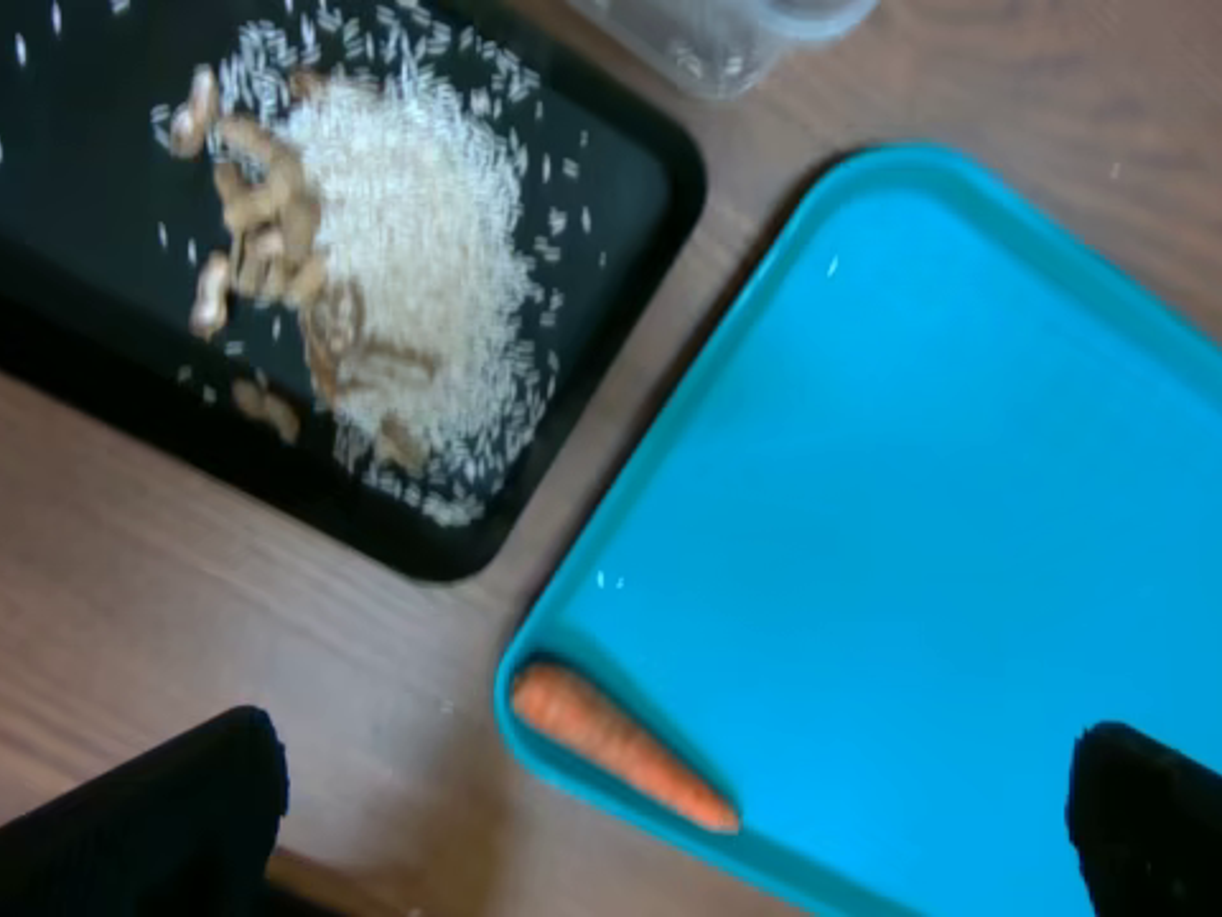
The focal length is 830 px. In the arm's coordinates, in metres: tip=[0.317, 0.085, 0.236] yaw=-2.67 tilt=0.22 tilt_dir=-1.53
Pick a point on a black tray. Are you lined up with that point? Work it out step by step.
Black tray: at (24, 266)
Where the gripper would land: (621, 391)
Error right in the picture ≈ -0.218 m
Error up in the picture ≈ 0.048 m
Picture right, in the arm's axes = (cos(yaw), sin(yaw)) = (cos(-2.67), sin(-2.67)) = (-0.891, -0.454)
Picture up, in the arm's axes = (-sin(yaw), cos(yaw)) = (0.454, -0.891)
Move = error right × picture right + error up × picture up = -0.218 × (-0.891, -0.454) + 0.048 × (0.454, -0.891) = (0.216, 0.056) m
Goal = tip + move = (0.317, 0.085) + (0.216, 0.056) = (0.533, 0.141) m
Distance to move = √(0.216² + 0.056²) = 0.223 m
Lined up (within 0.02 m)? 0.223 ≥ 0.02, so no
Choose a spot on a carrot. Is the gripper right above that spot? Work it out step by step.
Carrot: at (561, 704)
Where the gripper would land: (621, 391)
Error right in the picture ≈ -0.027 m
Error up in the picture ≈ -0.126 m
Picture right, in the arm's axes = (cos(yaw), sin(yaw)) = (cos(-2.67), sin(-2.67)) = (-0.891, -0.454)
Picture up, in the arm's axes = (-sin(yaw), cos(yaw)) = (0.454, -0.891)
Move = error right × picture right + error up × picture up = -0.027 × (-0.891, -0.454) + (-0.126) × (0.454, -0.891) = (-0.033, 0.125) m
Goal = tip + move = (0.317, 0.085) + (-0.033, 0.125) = (0.284, 0.210) m
Distance to move = √((-0.033)² + 0.125²) = 0.129 m
Lined up (within 0.02 m)? 0.129 ≥ 0.02, so no
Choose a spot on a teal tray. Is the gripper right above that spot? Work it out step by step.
Teal tray: at (978, 531)
Where the gripper would land: (621, 391)
Error right in the picture ≈ 0.152 m
Error up in the picture ≈ -0.062 m
Picture right, in the arm's axes = (cos(yaw), sin(yaw)) = (cos(-2.67), sin(-2.67)) = (-0.891, -0.454)
Picture up, in the arm's axes = (-sin(yaw), cos(yaw)) = (0.454, -0.891)
Move = error right × picture right + error up × picture up = 0.152 × (-0.891, -0.454) + (-0.062) × (0.454, -0.891) = (-0.164, -0.014) m
Goal = tip + move = (0.317, 0.085) + (-0.164, -0.014) = (0.153, 0.071) m
Distance to move = √((-0.164)² + (-0.014)²) = 0.165 m
Lined up (within 0.02 m)? 0.165 ≥ 0.02, so no
